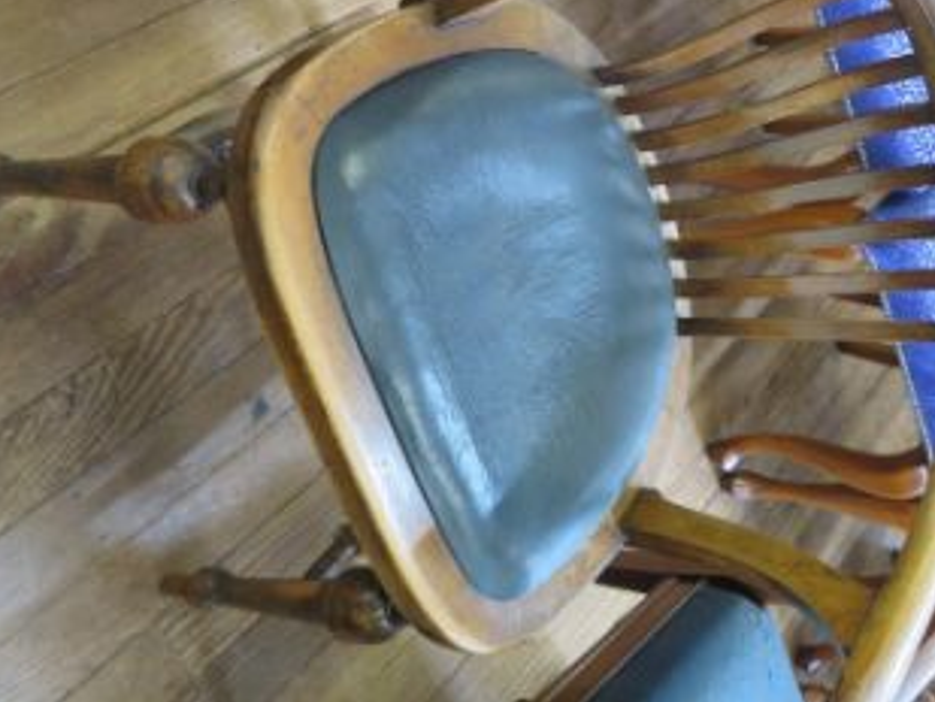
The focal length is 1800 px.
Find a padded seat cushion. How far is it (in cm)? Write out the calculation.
Pixel: (503, 301)
Opposite edges: (455, 59), (552, 573)
Size in pixels = √((552 − 455)² + (573 − 59)²) = 523 px
True size ≈ 36.9 cm
Distance = focal length × true size ÷ size in pixels = 1800 × 36.9 ÷ 523 = 127.0 cm
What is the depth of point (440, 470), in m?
1.212
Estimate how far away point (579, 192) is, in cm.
132.7
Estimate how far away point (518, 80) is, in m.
1.299
